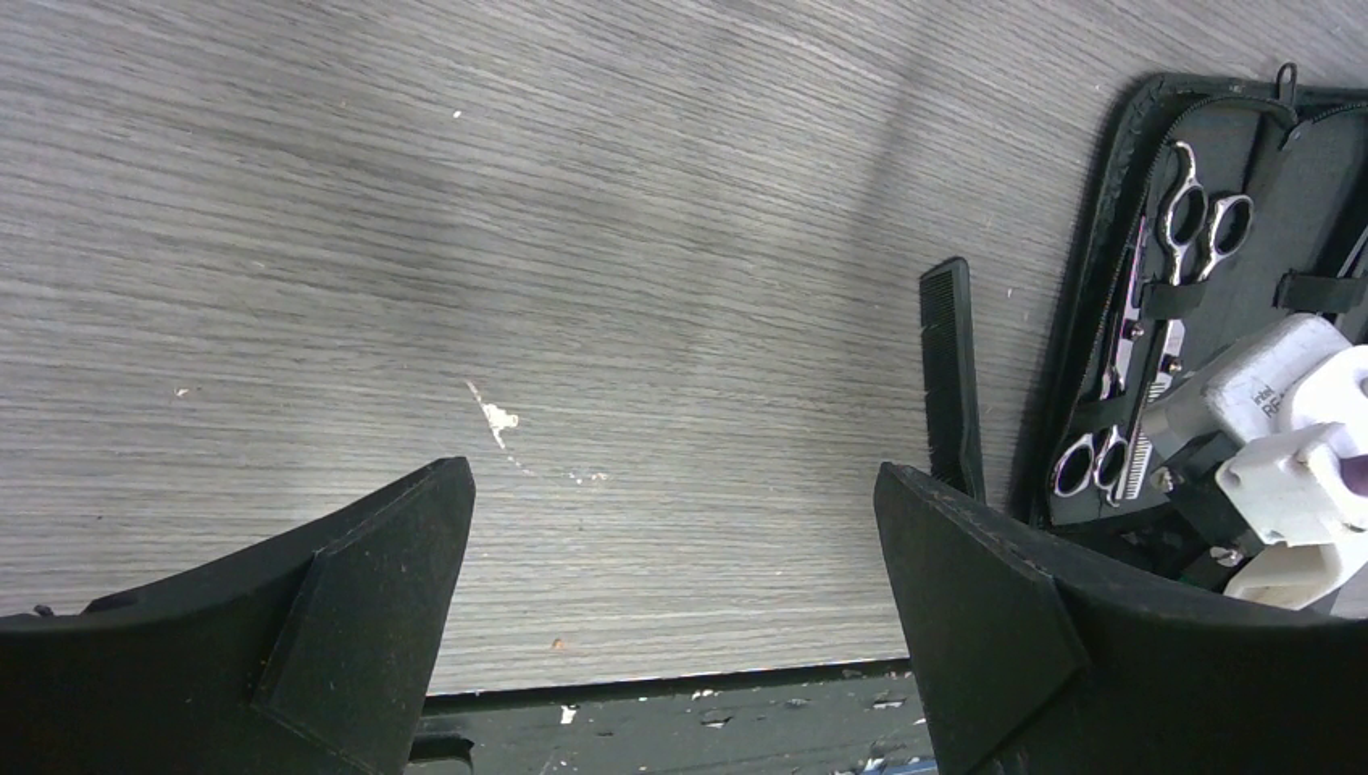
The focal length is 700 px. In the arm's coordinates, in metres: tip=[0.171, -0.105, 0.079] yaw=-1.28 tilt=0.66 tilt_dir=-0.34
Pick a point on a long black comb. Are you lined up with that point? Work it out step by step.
Long black comb: pixel (947, 322)
Where the gripper would land if it went straight down: (574, 377)
Error right in the image ≈ 0.141 m
Error up in the image ≈ 0.004 m
Image right, in the arm's axes = (cos(yaw), sin(yaw)) = (cos(-1.28), sin(-1.28)) = (0.287, -0.958)
Image up, in the arm's axes = (-sin(yaw), cos(yaw)) = (0.958, 0.287)
Move = error right · image right + error up · image up = 0.141 · (0.287, -0.958) + 0.004 · (0.958, 0.287) = (0.044, -0.134) m
New position = tip + move = (0.171, -0.105) + (0.044, -0.134) = (0.215, -0.239) m
Distance to move = √(0.044² + (-0.134)²) = 0.141 m
Lined up (within 0.02 m)? 0.141 ≥ 0.02, so no
